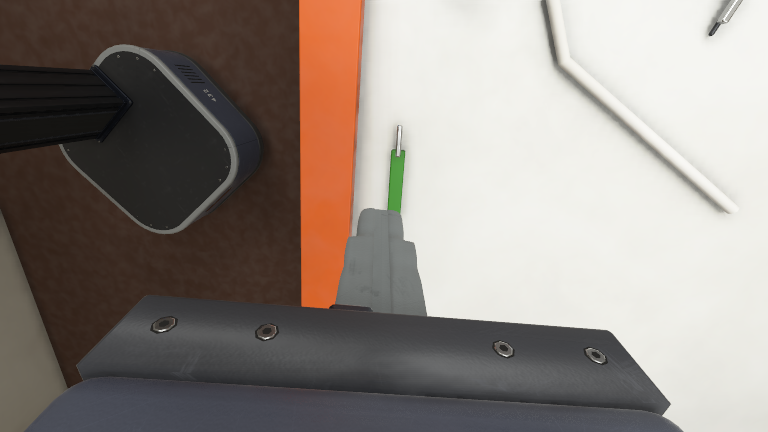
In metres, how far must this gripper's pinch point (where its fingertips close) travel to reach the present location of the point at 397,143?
0.212

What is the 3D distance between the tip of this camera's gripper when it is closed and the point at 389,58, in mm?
242

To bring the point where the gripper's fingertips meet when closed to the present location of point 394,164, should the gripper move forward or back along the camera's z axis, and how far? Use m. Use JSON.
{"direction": "forward", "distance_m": 0.205}

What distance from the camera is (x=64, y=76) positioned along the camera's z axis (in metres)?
0.807

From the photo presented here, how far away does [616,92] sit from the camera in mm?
330

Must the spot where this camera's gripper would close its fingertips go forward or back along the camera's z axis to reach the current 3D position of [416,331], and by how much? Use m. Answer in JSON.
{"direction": "back", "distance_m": 0.092}

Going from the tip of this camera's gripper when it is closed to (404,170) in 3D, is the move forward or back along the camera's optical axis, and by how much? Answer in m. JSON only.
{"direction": "forward", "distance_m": 0.215}

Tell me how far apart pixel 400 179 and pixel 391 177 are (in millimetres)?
11

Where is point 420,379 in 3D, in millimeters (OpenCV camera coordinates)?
(7, 31, 61)

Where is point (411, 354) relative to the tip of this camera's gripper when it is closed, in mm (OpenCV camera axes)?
(8, 23, -97)

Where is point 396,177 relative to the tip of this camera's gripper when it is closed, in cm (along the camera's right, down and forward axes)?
(1.7, -5.0, 21.0)

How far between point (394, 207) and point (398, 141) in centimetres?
7.8

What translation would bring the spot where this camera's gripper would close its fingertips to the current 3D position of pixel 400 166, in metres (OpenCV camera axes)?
(0.021, -0.062, 0.205)

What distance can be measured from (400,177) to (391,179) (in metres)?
0.011

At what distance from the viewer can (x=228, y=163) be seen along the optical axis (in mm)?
975

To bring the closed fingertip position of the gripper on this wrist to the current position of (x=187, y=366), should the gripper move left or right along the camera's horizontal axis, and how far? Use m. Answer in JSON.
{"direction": "left", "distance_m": 0.033}

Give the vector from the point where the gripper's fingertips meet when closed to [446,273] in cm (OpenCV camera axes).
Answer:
(8.4, 7.0, 26.0)

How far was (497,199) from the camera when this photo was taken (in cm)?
38.2

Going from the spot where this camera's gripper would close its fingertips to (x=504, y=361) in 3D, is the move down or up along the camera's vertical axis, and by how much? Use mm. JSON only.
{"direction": "down", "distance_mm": 25}

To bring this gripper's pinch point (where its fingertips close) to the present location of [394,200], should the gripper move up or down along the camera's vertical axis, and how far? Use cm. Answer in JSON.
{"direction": "up", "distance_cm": 2.4}
